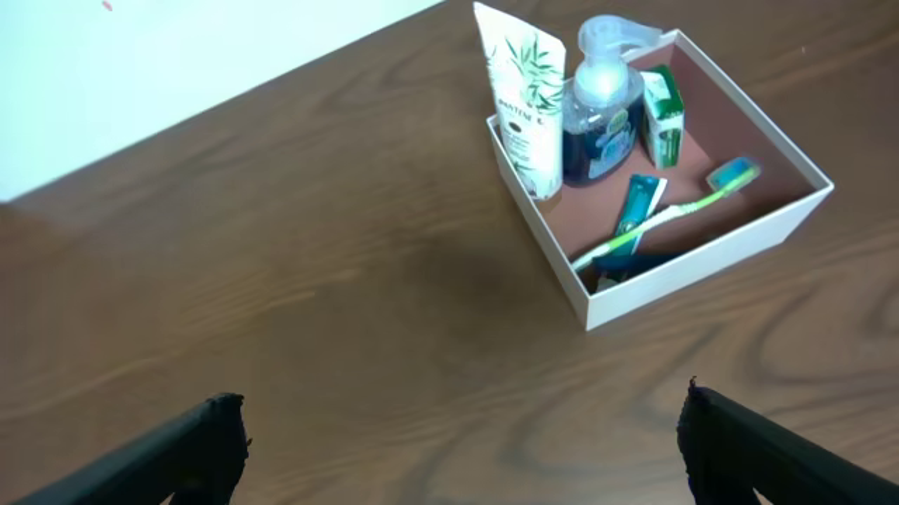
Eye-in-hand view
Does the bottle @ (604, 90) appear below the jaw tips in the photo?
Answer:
No.
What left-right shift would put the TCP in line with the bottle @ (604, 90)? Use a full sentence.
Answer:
The horizontal offset in the image from the tool tip to the bottle @ (604, 90) is 0.118 meters right.
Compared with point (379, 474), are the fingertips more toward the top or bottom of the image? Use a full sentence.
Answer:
The fingertips are nearer the top of the image than point (379, 474).
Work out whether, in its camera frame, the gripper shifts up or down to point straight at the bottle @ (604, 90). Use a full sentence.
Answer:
To face the bottle @ (604, 90) head-on, the arm should shift in its camera frame up.
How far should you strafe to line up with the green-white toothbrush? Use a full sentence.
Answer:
Measured left/right from the fingertips, the green-white toothbrush sits 0.233 meters right.
